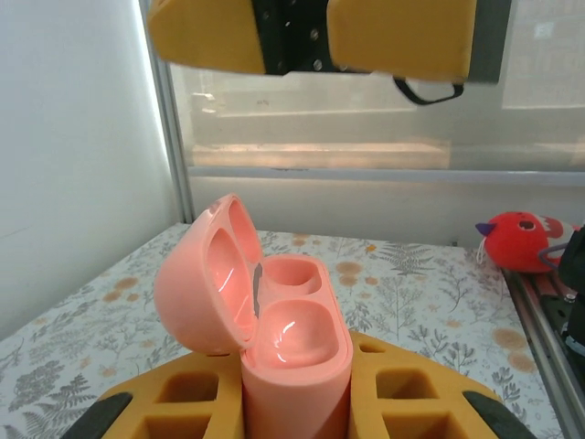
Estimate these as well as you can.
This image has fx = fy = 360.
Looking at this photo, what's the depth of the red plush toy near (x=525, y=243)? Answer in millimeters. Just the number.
547
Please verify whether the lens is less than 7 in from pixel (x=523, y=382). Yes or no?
no
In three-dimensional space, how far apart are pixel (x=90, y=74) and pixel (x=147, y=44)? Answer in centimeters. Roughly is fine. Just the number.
17
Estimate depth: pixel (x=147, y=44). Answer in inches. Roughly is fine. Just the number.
31
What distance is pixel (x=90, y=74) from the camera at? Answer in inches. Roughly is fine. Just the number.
26
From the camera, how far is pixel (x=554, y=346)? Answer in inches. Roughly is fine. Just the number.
17
